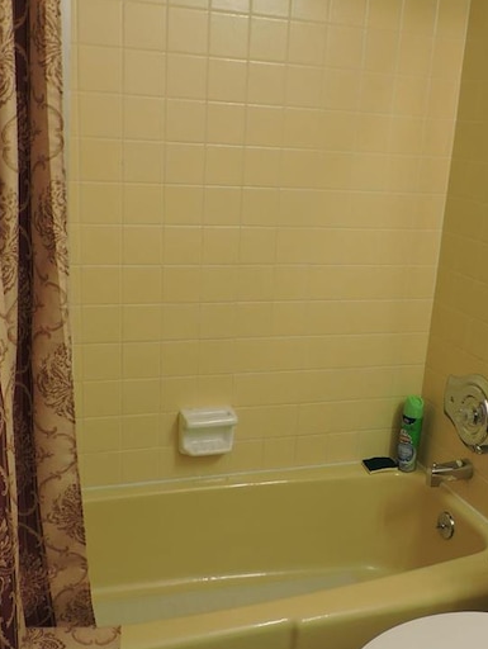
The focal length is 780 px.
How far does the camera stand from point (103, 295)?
210 cm

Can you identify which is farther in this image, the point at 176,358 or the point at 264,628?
the point at 176,358

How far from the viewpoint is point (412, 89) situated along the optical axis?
2201 mm

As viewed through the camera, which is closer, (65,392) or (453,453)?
(65,392)

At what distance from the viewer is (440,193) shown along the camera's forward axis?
230 centimetres

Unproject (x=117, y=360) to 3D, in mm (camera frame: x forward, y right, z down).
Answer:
(2145, -345, 100)

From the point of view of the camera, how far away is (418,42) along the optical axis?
2.18 meters

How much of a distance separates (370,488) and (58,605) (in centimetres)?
112

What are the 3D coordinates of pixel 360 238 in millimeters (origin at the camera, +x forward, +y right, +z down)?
(2266, 341, -248)

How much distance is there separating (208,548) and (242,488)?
21 cm

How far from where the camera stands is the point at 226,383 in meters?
2.26

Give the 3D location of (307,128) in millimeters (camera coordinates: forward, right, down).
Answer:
(2147, 175, -533)

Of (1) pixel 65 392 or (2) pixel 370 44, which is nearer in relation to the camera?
(1) pixel 65 392

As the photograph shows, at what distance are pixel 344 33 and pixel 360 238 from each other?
55cm

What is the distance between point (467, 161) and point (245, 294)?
0.74 m

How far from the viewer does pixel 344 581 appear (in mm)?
2350

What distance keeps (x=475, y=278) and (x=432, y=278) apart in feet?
0.69

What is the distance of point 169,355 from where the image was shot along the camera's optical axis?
2187 mm

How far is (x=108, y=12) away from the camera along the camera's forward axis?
194cm

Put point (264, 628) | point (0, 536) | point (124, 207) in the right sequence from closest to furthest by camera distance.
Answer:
point (0, 536), point (264, 628), point (124, 207)

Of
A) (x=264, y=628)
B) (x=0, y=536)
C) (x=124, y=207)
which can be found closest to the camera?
(x=0, y=536)

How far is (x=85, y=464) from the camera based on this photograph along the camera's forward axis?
2.19 m

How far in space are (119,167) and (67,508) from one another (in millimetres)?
942
